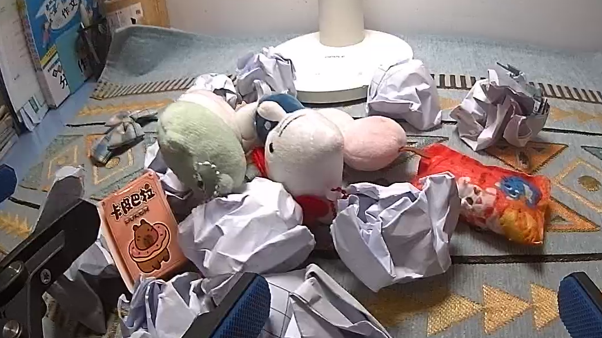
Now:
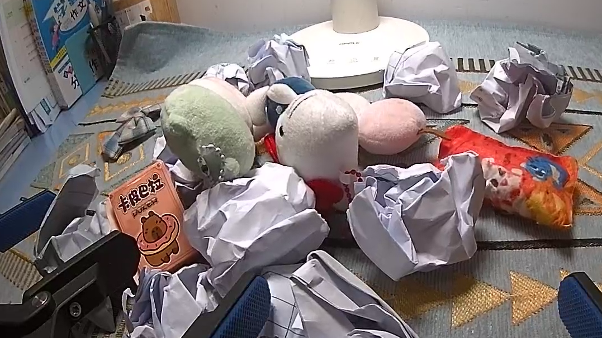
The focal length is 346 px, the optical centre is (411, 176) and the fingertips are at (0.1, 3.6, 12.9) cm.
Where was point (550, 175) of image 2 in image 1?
[523, 194]
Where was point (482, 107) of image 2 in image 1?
[461, 125]
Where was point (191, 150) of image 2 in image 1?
[187, 166]
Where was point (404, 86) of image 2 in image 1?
[386, 103]
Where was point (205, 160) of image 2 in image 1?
[201, 176]
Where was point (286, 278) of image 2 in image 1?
[284, 291]
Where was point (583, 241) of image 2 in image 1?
[554, 256]
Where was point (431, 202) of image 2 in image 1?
[409, 220]
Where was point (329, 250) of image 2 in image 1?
[316, 262]
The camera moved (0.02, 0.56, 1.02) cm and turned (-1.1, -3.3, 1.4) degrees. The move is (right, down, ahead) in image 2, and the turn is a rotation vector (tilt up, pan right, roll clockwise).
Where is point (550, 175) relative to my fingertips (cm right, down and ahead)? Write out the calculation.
Same point in image 1: (523, 194)
Lens distortion: too large to triangulate
Estimated depth ≈ 16.8 cm
Right of the camera ≈ 7.1 cm
Down from the camera ≈ -0.1 cm
From the fingertips = (right, down, depth) - fingertips = (7.1, -0.1, 16.8) - (0.1, 3.6, 12.9) = (7.0, -3.7, 3.9) cm
Is that point where the fingertips would close? no
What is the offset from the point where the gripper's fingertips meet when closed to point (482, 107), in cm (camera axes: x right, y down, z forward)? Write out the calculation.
Same point in image 1: (461, 125)
Lens distortion: small
With the camera's turn undone = (461, 125) rotated by (1.1, 3.3, -1.4) degrees = (480, 116)
Disparity in y = 116 - 107 = 9 px, too small to triangulate
Estimated depth ≈ 24.0 cm
Right of the camera ≈ 5.1 cm
Down from the camera ≈ -4.9 cm
From the fingertips = (right, down, depth) - fingertips = (5.1, -4.9, 24.0) - (0.1, 3.6, 12.9) = (5.0, -8.5, 11.1) cm
Is that point where the fingertips would close? no
